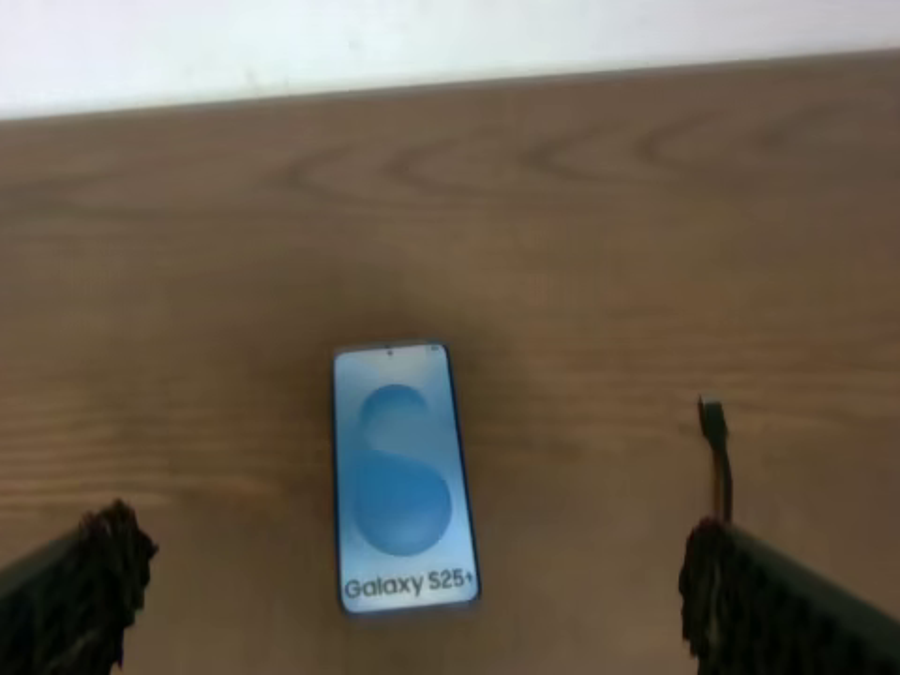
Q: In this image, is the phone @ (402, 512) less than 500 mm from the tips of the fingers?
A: yes
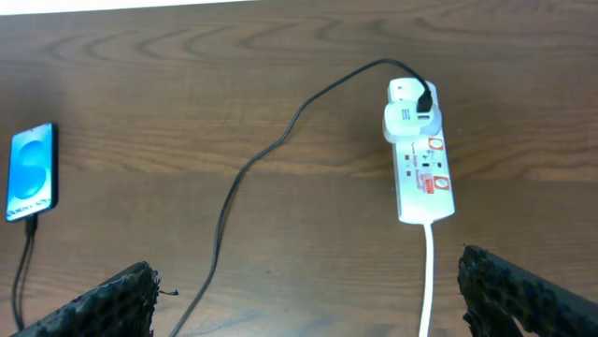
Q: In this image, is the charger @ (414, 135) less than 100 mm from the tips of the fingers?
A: no
